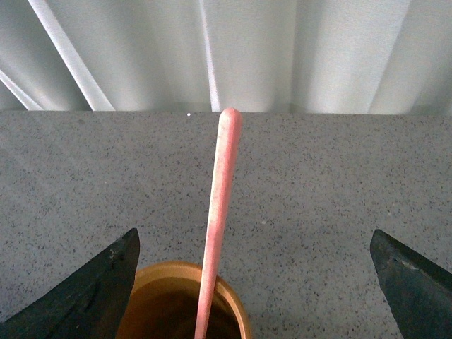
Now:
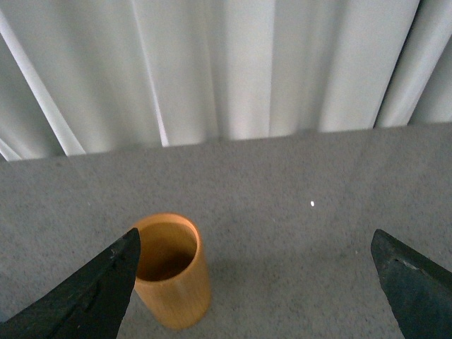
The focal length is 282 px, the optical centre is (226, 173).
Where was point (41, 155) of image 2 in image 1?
[63, 108]
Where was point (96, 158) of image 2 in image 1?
[125, 119]
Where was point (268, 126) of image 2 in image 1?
[370, 99]
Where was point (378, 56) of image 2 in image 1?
out of view
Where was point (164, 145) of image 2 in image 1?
[214, 109]
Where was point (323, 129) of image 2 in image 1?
out of view
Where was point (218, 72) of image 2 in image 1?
[310, 1]
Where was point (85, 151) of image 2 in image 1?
[113, 108]
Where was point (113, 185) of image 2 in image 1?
[140, 159]
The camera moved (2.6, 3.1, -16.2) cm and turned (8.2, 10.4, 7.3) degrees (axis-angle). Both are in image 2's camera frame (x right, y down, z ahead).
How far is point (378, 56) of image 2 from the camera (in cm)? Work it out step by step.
Match in image 1: out of view, so can't triangulate
Estimated depth ≈ 48.5 cm
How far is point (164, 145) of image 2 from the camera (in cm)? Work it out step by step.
Match in image 1: (214, 109)
Lens distortion: small
With the camera's turn undone = (214, 109) rotated by (-8.2, -10.4, -7.3) degrees = (157, 155)
Parallax in y = 155 - 145 = 10 px
Pixels from centre = 155 - 173 = -18 px
Depth = (focal length · move down - pixels from centre · move ahead) / parallax = (282 · 3.1 - (-18) · (-16.2)) / 10 = (874.2 - 291.6) / 10 = 582.6 / 10 = 58.3 cm
